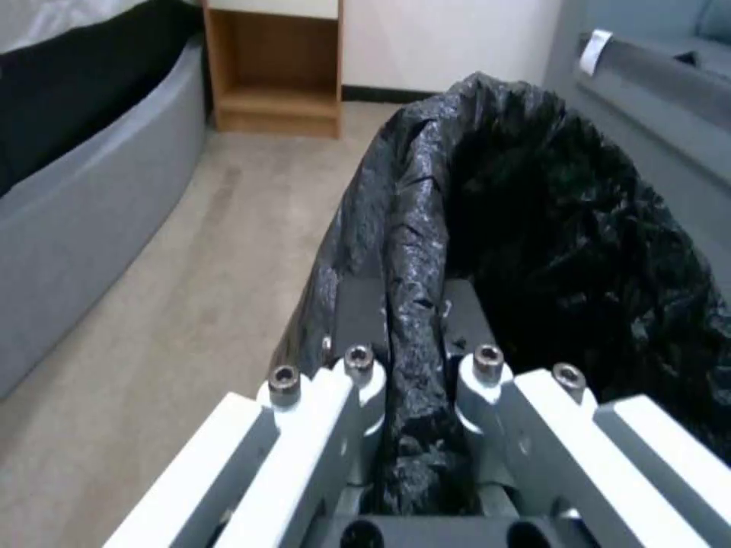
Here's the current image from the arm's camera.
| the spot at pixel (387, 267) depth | 5 in |
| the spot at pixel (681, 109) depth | 33 in |
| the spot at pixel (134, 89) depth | 31 in |
